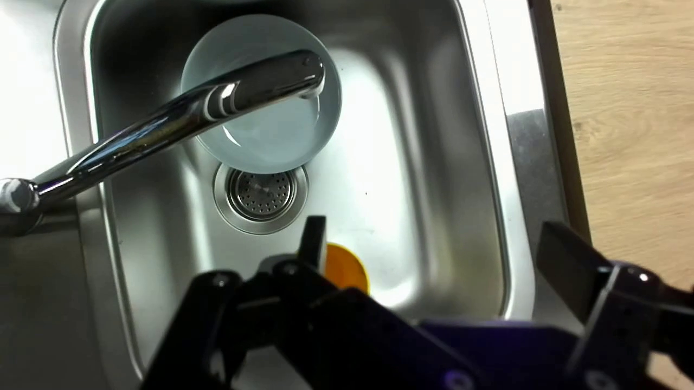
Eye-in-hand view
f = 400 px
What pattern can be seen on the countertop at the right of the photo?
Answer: It has a light brown wood-grain pattern.
Check whether the distance from the camera to the drain located at <262, 194> is below 30 centimeters. (yes/no)
Answer: No.
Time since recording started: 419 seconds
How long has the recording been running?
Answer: 419 seconds
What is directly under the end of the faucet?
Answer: A pale round bowl
Work out how far the pale bowl located at <271, 138> is from the camera's viewpoint. Give it in cm.
Answer: About 51.1 centimeters.
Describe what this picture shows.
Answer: A black gripper reaches over a metal sink that holds a pale round bowl and a partly hidden orange object, with a shiny faucet extending over the basin.
